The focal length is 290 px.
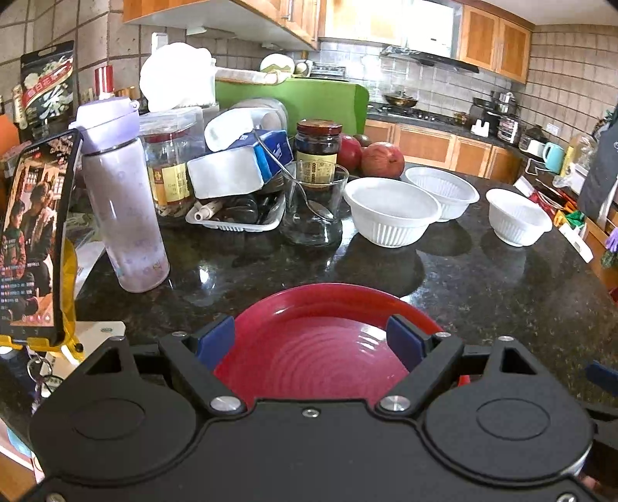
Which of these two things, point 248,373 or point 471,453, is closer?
point 471,453

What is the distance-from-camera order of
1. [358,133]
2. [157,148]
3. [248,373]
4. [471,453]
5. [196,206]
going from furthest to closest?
[358,133]
[196,206]
[157,148]
[248,373]
[471,453]

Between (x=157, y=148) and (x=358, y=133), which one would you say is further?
(x=358, y=133)

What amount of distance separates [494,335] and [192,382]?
291mm

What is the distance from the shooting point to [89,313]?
0.233 m

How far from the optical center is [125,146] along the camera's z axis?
19.8cm

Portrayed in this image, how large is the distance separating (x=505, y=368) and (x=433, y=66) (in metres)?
3.240

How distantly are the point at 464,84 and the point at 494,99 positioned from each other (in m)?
0.375

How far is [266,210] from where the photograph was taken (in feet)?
1.226

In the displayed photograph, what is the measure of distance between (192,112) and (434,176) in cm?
40.6

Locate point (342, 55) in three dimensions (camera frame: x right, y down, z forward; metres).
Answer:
(0.323, -2.017, 2.459)

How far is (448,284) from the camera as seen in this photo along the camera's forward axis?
312mm

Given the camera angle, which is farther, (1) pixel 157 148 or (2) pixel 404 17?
(2) pixel 404 17

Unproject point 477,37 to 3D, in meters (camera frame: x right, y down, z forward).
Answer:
(1.590, -2.040, 1.818)

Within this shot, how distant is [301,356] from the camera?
217 mm

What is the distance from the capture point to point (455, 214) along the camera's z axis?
1.323 feet

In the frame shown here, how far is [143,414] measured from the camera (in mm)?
49

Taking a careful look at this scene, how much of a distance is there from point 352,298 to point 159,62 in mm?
413

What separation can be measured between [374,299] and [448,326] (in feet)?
0.289

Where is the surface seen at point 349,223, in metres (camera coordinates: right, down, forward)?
(0.054, -0.041, 0.405)

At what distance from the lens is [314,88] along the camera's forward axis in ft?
1.865

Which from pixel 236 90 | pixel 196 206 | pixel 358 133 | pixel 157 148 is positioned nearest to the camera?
pixel 157 148

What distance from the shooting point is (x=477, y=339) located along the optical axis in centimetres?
24.4
